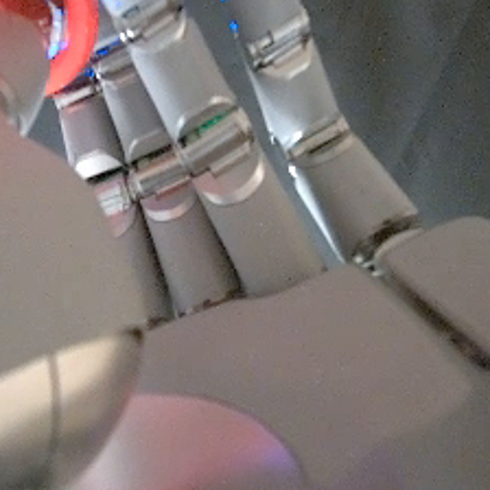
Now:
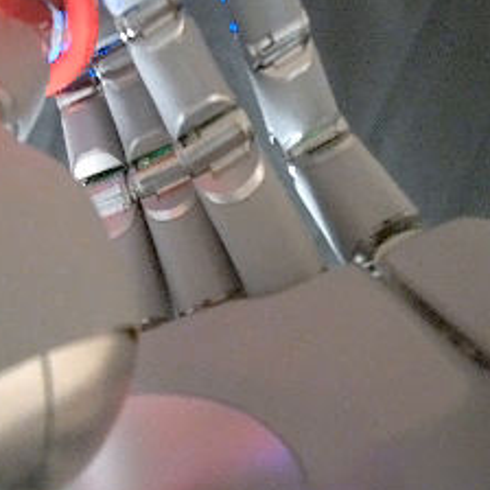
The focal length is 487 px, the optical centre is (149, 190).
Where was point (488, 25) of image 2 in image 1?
out of view
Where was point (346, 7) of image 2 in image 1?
[378, 28]
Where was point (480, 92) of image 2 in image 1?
out of view
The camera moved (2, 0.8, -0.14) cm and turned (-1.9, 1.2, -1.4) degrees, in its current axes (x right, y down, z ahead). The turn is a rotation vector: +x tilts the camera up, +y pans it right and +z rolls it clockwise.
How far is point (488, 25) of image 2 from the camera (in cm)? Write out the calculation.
Same point in image 1: out of view, so can't triangulate
Depth ≈ 40.4 cm
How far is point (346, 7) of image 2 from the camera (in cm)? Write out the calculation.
Same point in image 1: (378, 28)
Lens distortion: small, but non-square pixels can throw off triangulation
Depth ≈ 40.1 cm
